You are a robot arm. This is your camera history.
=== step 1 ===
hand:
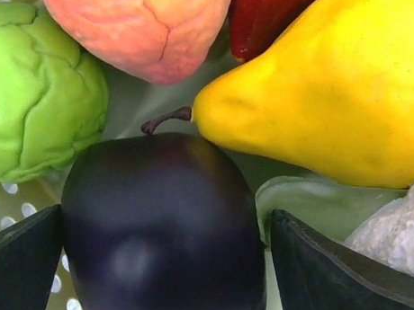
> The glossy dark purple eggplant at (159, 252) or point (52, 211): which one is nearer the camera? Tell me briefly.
It looks like the glossy dark purple eggplant at (159, 252) is nearer.
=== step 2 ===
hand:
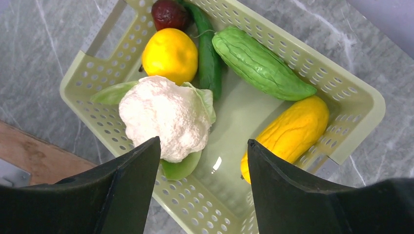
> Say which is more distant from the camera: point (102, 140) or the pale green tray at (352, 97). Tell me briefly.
Point (102, 140) is further away.
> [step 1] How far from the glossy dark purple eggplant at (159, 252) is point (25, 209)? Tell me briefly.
Looks like 7.3 cm.
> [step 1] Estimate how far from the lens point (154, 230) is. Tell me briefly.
Point (154, 230) sits about 11.5 cm away.
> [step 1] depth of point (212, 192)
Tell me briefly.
Point (212, 192) sits about 12.4 cm away.
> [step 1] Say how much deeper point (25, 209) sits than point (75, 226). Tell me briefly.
My estimate is 3.2 cm.
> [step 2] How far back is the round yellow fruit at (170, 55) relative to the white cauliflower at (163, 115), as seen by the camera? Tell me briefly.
It's 3.8 cm deeper.
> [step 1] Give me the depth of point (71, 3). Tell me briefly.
That's 10.9 cm.
